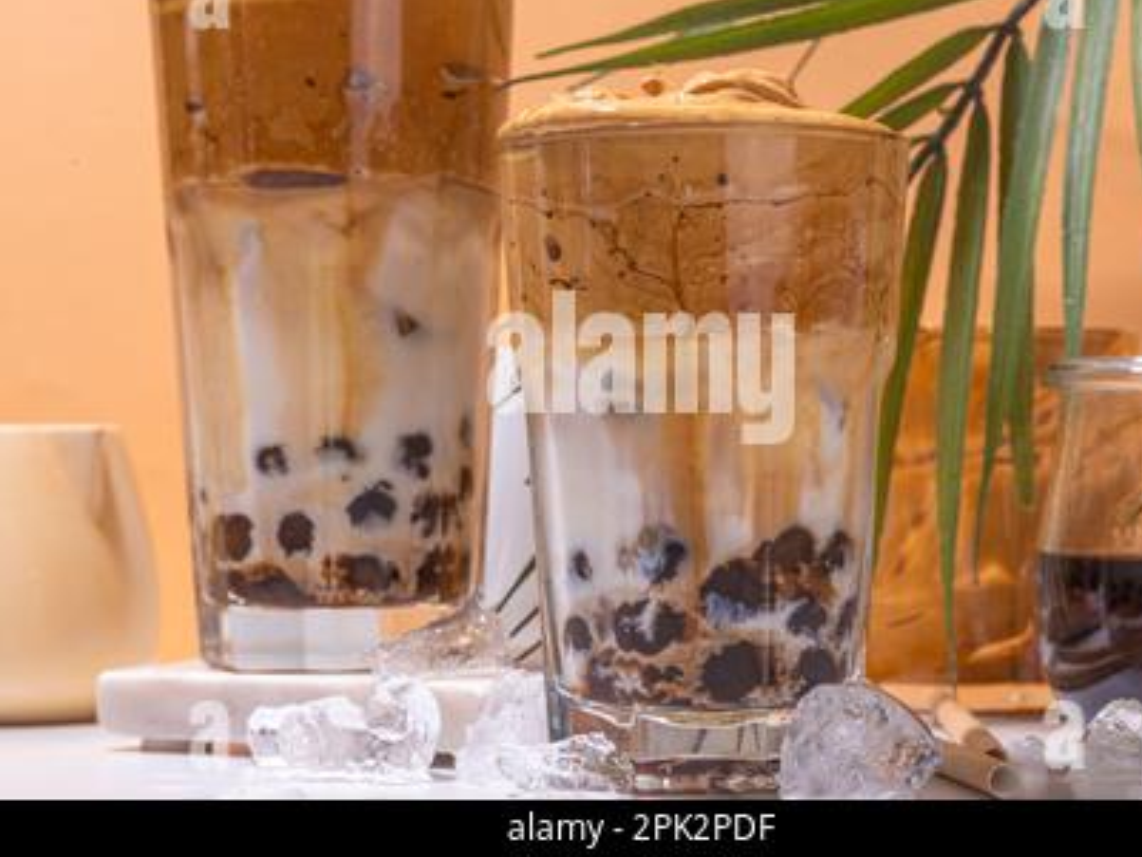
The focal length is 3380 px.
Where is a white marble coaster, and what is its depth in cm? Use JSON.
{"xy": [237, 698], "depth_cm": 82.5}
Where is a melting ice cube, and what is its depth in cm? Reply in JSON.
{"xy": [855, 747], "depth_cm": 72.2}
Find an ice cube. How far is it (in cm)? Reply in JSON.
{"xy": [351, 735], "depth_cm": 77.4}
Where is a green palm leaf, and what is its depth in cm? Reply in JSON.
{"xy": [958, 348], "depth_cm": 87.6}
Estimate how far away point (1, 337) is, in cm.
110.6
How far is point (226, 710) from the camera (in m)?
0.827
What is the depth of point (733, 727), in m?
0.735
